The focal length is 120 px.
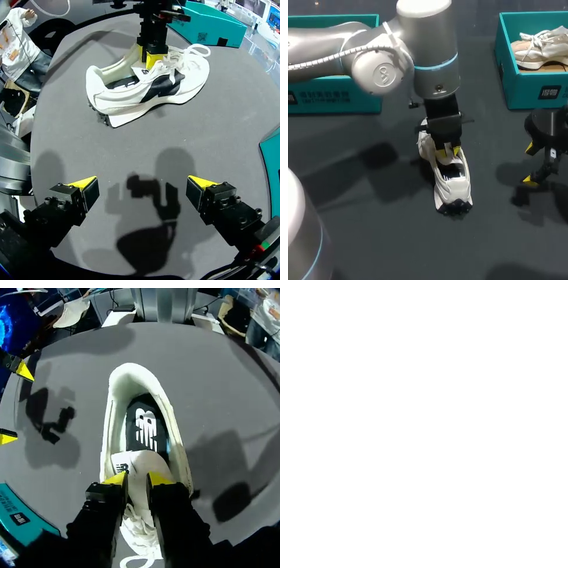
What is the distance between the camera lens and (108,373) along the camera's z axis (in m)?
0.24

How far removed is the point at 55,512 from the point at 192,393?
0.42 meters

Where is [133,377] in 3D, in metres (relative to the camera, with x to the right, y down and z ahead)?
(-0.006, -0.044, 0.102)

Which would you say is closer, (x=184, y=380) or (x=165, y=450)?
(x=165, y=450)

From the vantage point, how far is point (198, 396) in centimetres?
20.9

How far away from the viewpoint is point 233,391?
20.0 cm

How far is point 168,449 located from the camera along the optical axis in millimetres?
156

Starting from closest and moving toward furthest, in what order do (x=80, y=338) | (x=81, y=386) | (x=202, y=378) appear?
(x=202, y=378) → (x=81, y=386) → (x=80, y=338)

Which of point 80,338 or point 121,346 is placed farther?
point 80,338

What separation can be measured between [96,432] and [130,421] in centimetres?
8.6

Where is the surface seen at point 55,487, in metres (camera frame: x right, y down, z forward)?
(-0.197, 0.137, 0.212)

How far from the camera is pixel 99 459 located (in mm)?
211

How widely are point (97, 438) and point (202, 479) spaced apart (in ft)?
0.66

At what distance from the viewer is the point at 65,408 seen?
0.24 meters

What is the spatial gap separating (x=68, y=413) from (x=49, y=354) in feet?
1.01

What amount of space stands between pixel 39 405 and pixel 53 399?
6.4 centimetres

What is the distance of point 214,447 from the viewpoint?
189mm

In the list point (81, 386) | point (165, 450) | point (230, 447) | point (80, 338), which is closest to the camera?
point (165, 450)

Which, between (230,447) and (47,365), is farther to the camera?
(47,365)

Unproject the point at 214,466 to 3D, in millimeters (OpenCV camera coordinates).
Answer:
(131, 68, 182)

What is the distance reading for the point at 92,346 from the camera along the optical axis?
0.27 meters

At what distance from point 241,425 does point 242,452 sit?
5.5 cm

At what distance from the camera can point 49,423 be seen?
24.2 centimetres
